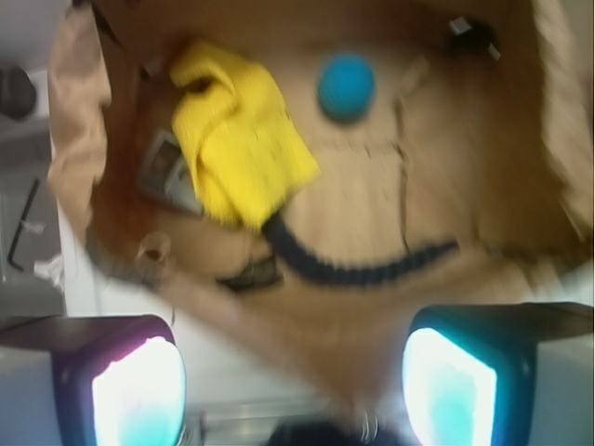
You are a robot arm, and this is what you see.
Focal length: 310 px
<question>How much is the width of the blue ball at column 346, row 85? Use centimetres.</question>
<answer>I'd estimate 4.3 cm.</answer>
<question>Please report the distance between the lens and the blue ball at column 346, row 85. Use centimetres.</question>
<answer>Estimated at 22.1 cm.</answer>
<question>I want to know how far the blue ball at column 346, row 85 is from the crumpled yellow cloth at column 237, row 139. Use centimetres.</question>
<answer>About 8.9 cm.</answer>
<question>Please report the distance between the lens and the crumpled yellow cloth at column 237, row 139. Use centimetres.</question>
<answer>Somewhere near 21.3 cm.</answer>
